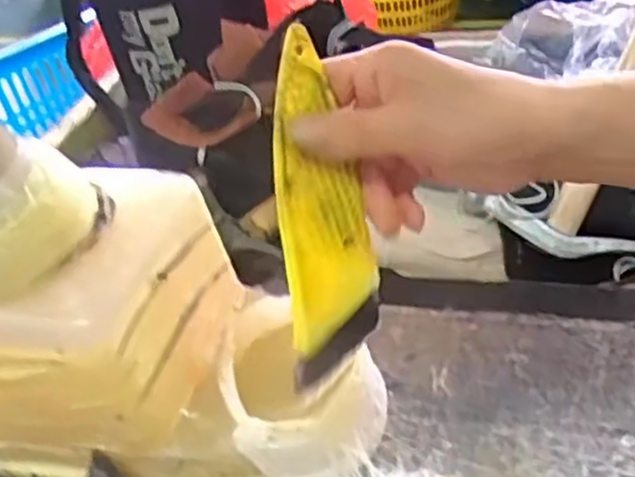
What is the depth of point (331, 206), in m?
0.299
